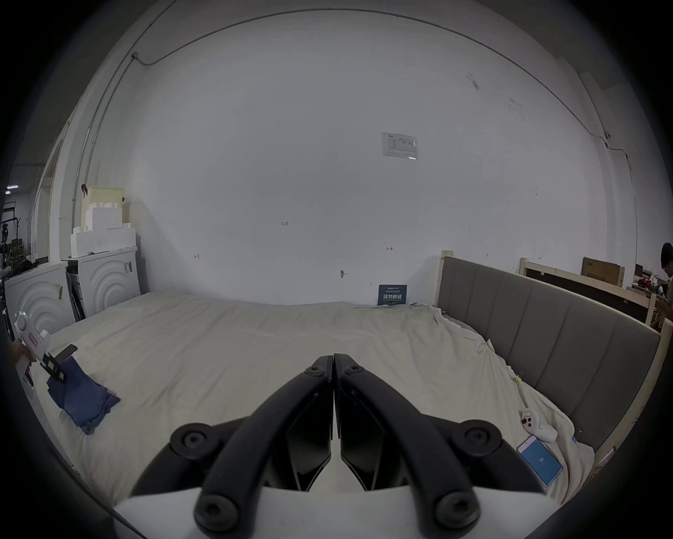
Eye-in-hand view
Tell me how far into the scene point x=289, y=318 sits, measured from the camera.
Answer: 0.917 meters
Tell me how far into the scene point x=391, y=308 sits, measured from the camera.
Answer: 1.059 meters
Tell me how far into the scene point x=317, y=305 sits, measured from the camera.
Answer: 1.108 meters
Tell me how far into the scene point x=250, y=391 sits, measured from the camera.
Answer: 0.437 meters
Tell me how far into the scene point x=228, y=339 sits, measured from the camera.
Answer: 0.671 meters
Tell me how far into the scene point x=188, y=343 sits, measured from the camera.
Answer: 0.585 meters
